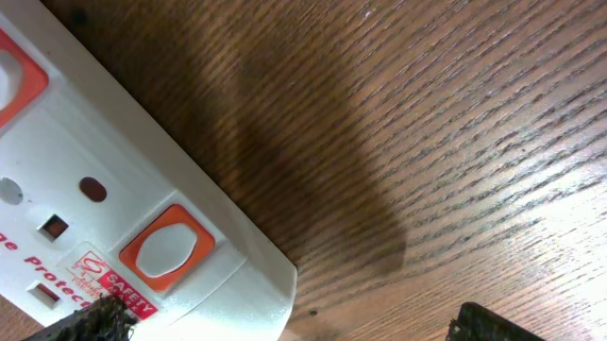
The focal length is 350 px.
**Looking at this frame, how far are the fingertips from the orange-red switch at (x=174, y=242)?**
4cm.

